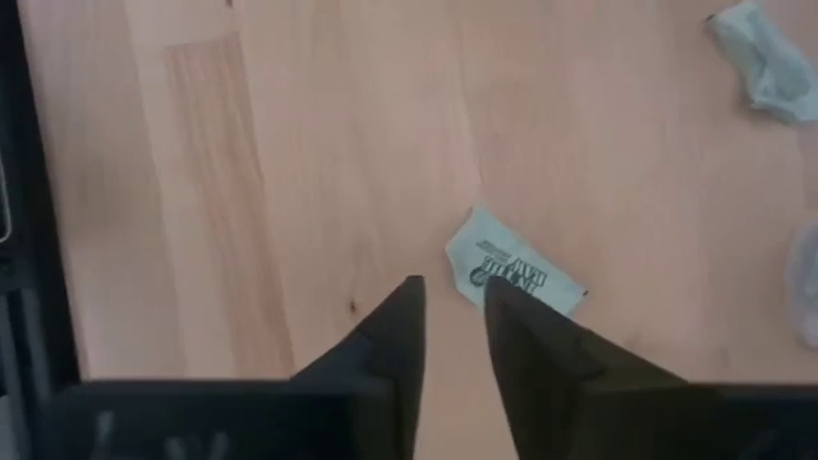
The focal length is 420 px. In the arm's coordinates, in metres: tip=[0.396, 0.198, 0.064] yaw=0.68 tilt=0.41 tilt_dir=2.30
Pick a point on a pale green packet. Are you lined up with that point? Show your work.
Pale green packet: pixel (487, 249)
Where the gripper would land: (437, 280)
Offset right in the image: about 0.021 m
Offset up in the image: about 0.014 m
Image right, in the arm's axes = (cos(yaw), sin(yaw)) = (cos(0.68), sin(0.68)) = (0.778, 0.629)
Image up, in the arm's axes = (-sin(yaw), cos(yaw)) = (-0.629, 0.778)
Move = offset right * image right + offset up * image up = 0.021 * (0.778, 0.629) + 0.014 * (-0.629, 0.778) = (0.008, 0.024) m
Target = tip + move = (0.396, 0.198) + (0.008, 0.024) = (0.404, 0.222) m
Distance to move = sqrt(0.008^2 + 0.024^2) = 0.025 m
Lined up (within 0.02 m)? 0.025 >= 0.02, so no
